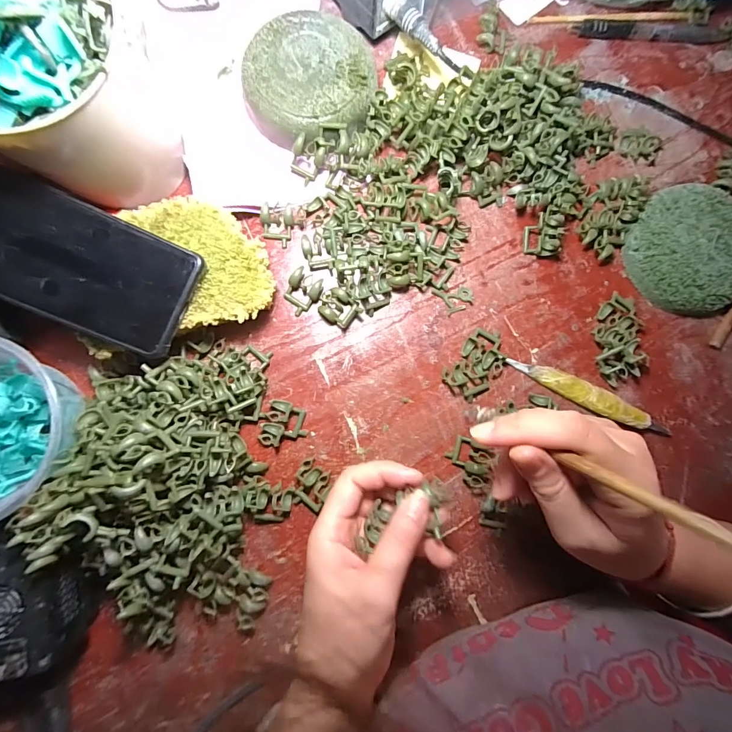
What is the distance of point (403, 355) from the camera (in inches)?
12.38

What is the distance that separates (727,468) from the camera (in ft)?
1.061

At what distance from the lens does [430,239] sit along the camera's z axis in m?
0.315

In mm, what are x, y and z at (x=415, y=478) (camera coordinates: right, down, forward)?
(33, 72, 258)

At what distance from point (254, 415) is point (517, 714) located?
23.4 centimetres

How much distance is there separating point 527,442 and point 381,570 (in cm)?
10.9

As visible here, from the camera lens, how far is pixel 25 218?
0.787 ft

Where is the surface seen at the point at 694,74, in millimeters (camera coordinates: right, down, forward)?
(304, -270, 340)

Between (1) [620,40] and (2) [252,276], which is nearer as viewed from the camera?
(2) [252,276]

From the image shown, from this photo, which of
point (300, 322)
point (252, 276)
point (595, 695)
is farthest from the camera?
point (300, 322)

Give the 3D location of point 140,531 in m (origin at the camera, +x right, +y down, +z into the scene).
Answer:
(-0.143, 0.104, 0.255)

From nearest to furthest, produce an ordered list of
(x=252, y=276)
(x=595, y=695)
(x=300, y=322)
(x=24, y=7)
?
(x=24, y=7), (x=595, y=695), (x=252, y=276), (x=300, y=322)

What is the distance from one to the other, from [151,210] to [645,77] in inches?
17.35

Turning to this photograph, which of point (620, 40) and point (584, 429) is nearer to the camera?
point (584, 429)

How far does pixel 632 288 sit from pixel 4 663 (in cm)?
51.2

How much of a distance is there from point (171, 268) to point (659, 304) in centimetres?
38.2

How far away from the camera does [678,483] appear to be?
319mm

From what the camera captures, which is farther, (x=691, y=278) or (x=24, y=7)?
(x=691, y=278)

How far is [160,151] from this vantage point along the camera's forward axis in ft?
0.931

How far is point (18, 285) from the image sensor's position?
24.2cm

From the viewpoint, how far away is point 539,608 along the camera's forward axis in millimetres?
266

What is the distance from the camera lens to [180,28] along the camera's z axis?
309 mm

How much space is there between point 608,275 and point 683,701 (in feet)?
0.910
